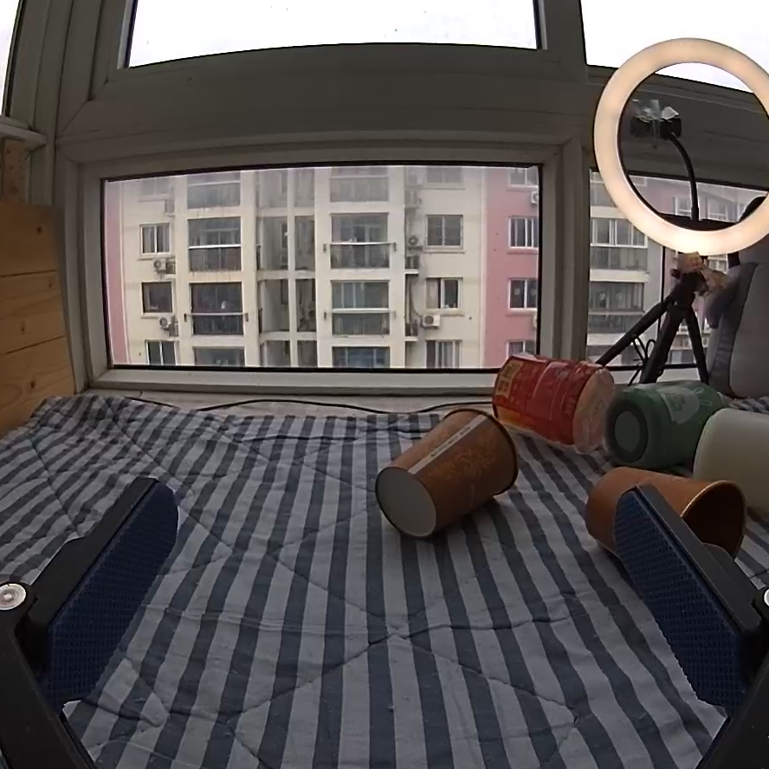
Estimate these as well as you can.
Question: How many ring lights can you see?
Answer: One

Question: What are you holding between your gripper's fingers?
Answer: Nothing

Question: How wide does the brown paper cup at (448, 471) measure in millimeters? Reply in plain English.
Answer: Maybe 61 millimeters.

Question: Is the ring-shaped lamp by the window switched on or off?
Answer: The ring-shaped lamp is switched on.

